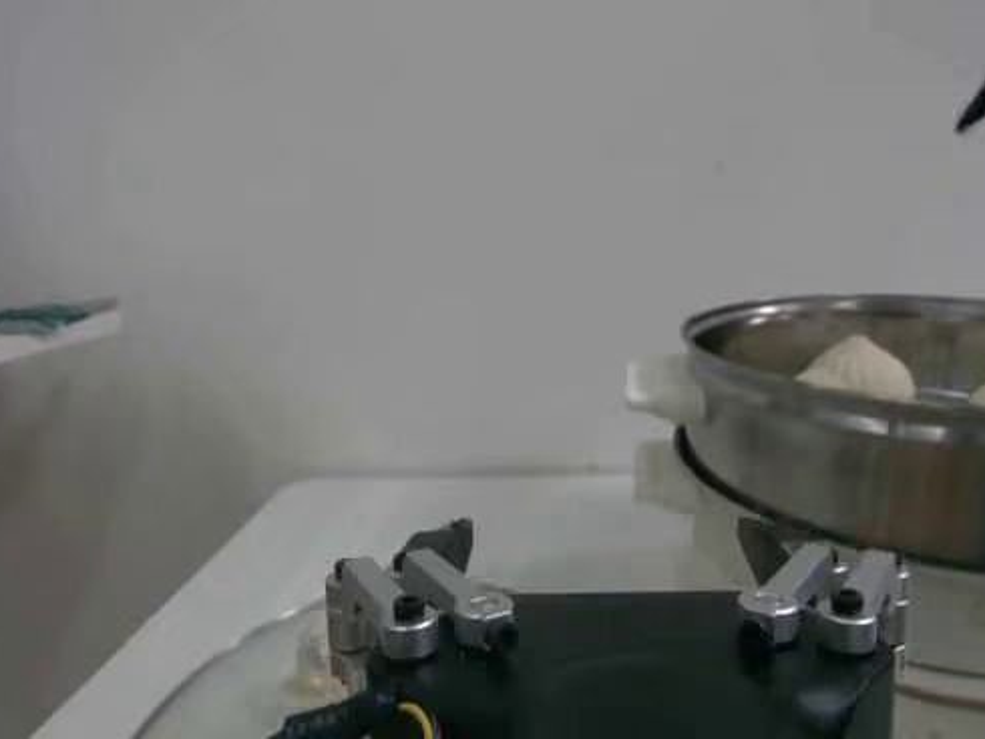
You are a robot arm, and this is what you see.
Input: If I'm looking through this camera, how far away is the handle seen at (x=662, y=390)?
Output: I'd estimate 38.2 cm.
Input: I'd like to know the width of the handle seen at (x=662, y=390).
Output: Just about 4.5 cm.
